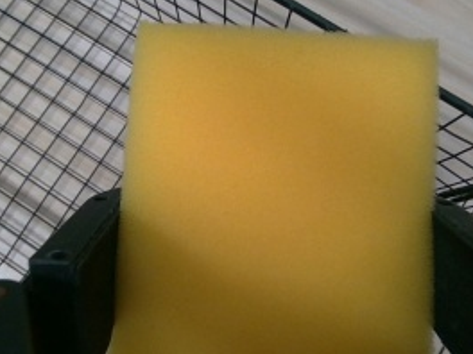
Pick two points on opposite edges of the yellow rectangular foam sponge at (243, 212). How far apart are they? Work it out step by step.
Physical size ≈ 6.4 cm
Edge pixels: (123, 210), (429, 217)
Size in pixels = √((429 − 123)² + (217 − 210)²) = 306 px
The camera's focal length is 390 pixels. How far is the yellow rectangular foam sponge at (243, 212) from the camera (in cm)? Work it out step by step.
Depth = focal length × physical size ÷ size in pixels = 390 × 6.4 ÷ 306 = 8.2 cm
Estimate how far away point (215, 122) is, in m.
0.081
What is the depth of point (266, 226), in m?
0.080
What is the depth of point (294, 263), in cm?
7.9
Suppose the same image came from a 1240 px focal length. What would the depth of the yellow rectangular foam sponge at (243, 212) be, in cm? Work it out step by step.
Depth = focal length × physical size ÷ size in pixels = 1240 × 6.4 ÷ 306 = 25.9 cm
